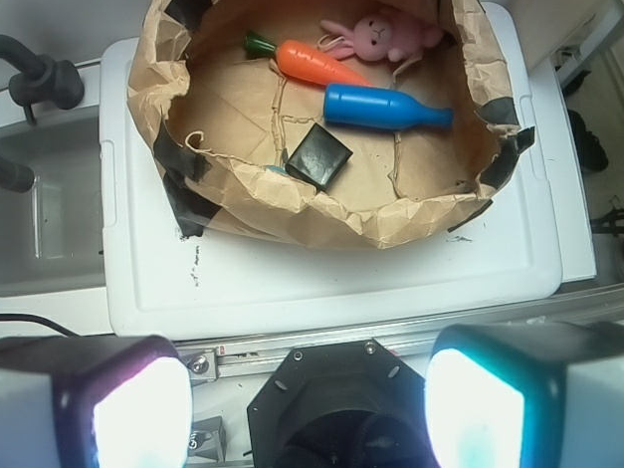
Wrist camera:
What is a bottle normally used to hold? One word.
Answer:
Liquid
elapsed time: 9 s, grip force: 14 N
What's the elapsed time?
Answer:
9 seconds
Can you tell how far the white lid at (323, 275) is from the camera?
Answer:
11.3 in
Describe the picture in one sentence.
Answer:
A robot's gripper is above an open brown paper bag holding a toy carrot, a pink bunny, a blue bottle and a black block.
Give me the depth of point (67, 18).
Answer:
10.8 in
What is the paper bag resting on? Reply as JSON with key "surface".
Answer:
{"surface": "white plastic lid"}
how about point (465, 303), is it farther than 25 in from the camera
Answer yes or no.
Answer:
no
